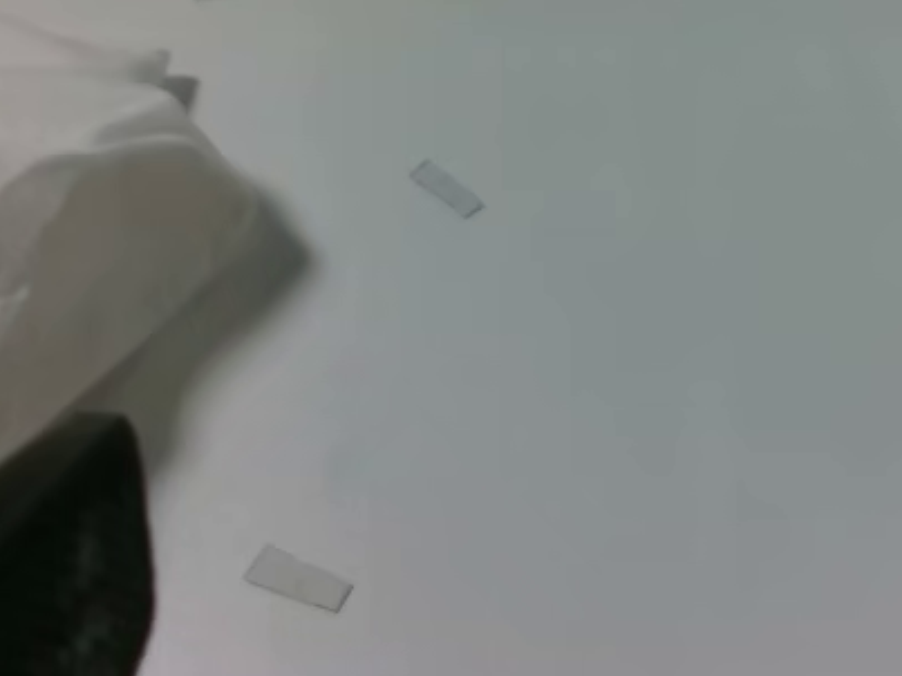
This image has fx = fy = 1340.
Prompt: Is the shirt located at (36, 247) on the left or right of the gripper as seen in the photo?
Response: Left.

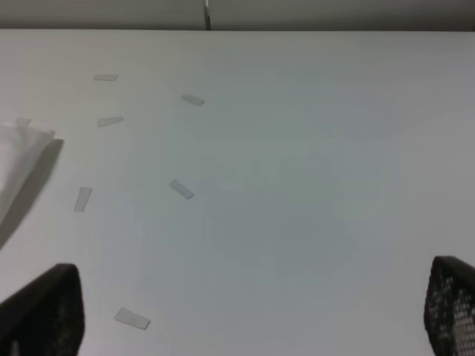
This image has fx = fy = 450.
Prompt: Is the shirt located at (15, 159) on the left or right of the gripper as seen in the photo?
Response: Left.

